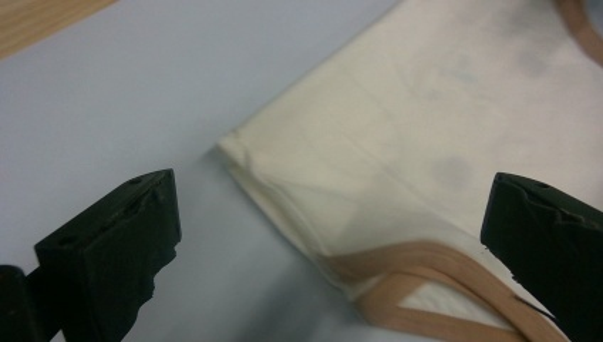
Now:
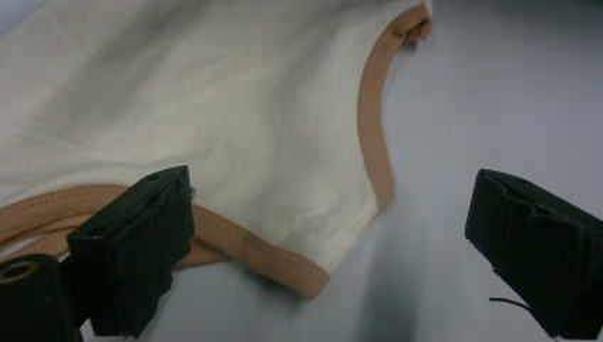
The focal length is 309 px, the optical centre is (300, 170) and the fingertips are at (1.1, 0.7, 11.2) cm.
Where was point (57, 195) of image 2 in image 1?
[412, 245]
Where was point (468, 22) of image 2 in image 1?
out of view
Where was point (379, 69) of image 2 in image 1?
out of view
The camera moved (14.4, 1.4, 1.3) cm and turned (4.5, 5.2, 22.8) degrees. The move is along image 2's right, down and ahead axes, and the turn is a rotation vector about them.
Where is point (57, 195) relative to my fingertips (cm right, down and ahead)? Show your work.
Same point in image 1: (412, 245)
Lens distortion: small
Corrected for the turn = (412, 245) rotated by (-4.5, -5.2, -22.8) degrees = (408, 224)
Shift in x = 408 − 57 = 351 px
Pixels from centre = 408 − 300 = 108 px
Depth = (focal length × move right − pixels from centre × move ahead) / shift = (309 × 14.4 − 108 × 1.3) / 351 = (4449.6 − 140.4) / 351 = 4309.2 / 351 = 12.3 cm
Right of the camera = (x − centre x) × depth / focal length = (57 − 300) × 12.3 / 309 = -9.7 cm
Down from the camera = (y − centre y) × depth / focal length = (195 − 170) × 12.3 / 309 = 1.0 cm
From the fingertips = (right, down, depth) − fingertips = (-9.7, 1.0, 12.3) − (1.1, 0.7, 11.2) = (-10.8, 0.3, 1.1) cm
Between the fingers? no
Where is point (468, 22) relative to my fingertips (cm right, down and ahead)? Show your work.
Same point in image 1: out of view, so can't triangulate
Depth ≈ 19.9 cm
Right of the camera ≈ 11.0 cm
Down from the camera ≈ -9.7 cm
From the fingertips = (right, down, depth) − fingertips = (11.0, -9.7, 19.9) − (1.1, 0.7, 11.2) = (9.9, -10.4, 8.7) cm
Between the fingers? no
